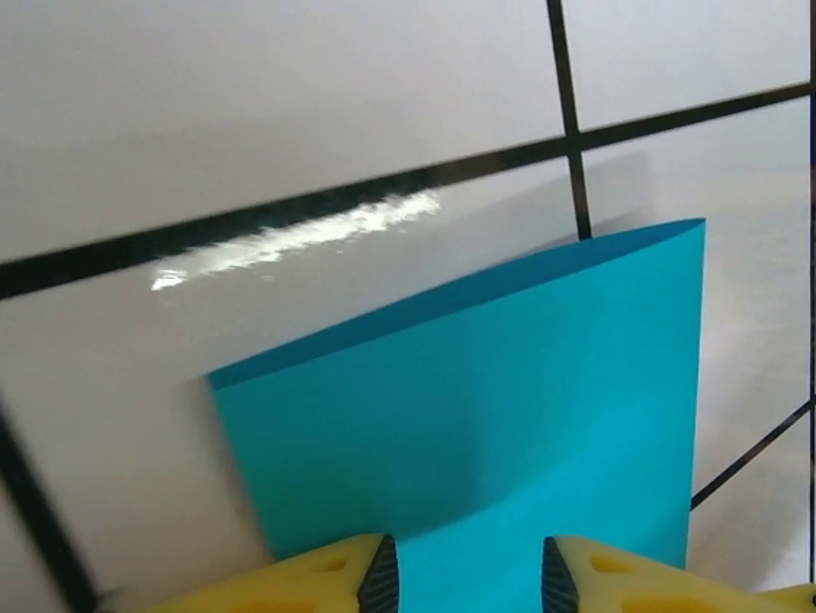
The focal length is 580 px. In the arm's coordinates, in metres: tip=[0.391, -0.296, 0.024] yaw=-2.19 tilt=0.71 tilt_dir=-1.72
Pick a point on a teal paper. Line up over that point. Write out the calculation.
Teal paper: at (501, 410)
Spot straight below the gripper: (438, 540)
Gap right in the image ≈ 0.012 m
Gap up in the image ≈ 0.022 m
Image right, in the arm's axes = (cos(yaw), sin(yaw)) = (cos(-2.19), sin(-2.19)) = (-0.580, -0.814)
Image up, in the arm's axes = (-sin(yaw), cos(yaw)) = (0.814, -0.580)
Move = gap right × image right + gap up × image up = 0.012 × (-0.580, -0.814) + 0.022 × (0.814, -0.580) = (0.011, -0.023) m
Target = tip + move = (0.391, -0.296) + (0.011, -0.023) = (0.402, -0.319) m
Distance to move = √(0.011² + (-0.023)²) = 0.025 m
Lined up before moving (within 0.02 m)? 0.025 ≥ 0.02, so no
